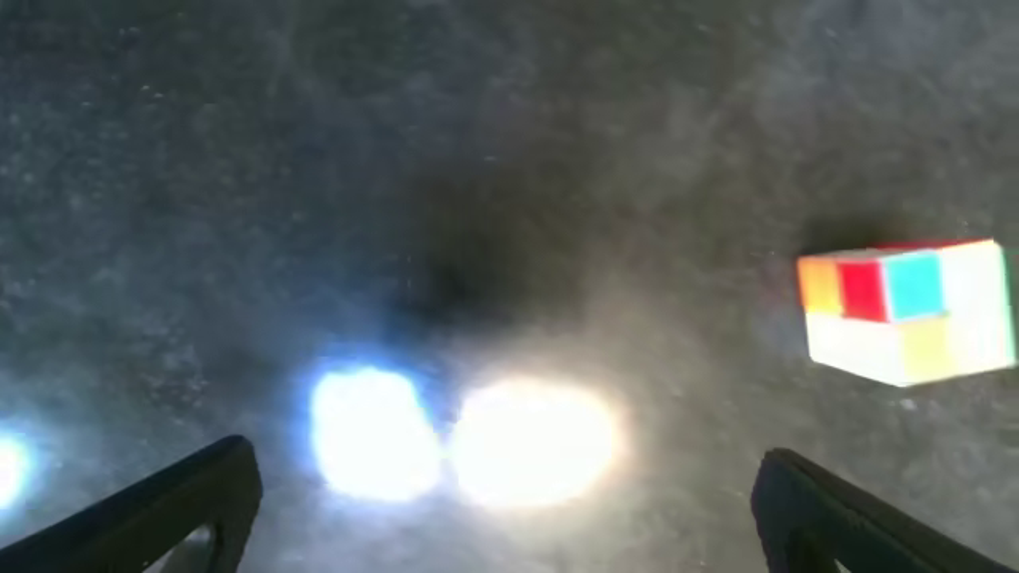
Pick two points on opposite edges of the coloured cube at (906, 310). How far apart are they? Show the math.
True size ≈ 5.3 cm
Endpoints: (901, 249), (913, 384)
Size in the image = sqrt((913 - 901)^2 + (384 - 249)^2) = 136 px
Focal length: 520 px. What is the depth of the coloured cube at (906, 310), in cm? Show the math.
Depth = focal length * true size / size in the image = 520 * 5.3 / 136 = 20.3 cm
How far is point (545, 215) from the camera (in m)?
0.235
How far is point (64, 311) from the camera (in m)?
0.219
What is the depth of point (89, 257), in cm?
21.9
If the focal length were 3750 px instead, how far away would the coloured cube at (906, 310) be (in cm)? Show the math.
Depth = focal length * true size / size in the image = 3750 * 5.3 / 136 = 146.1 cm
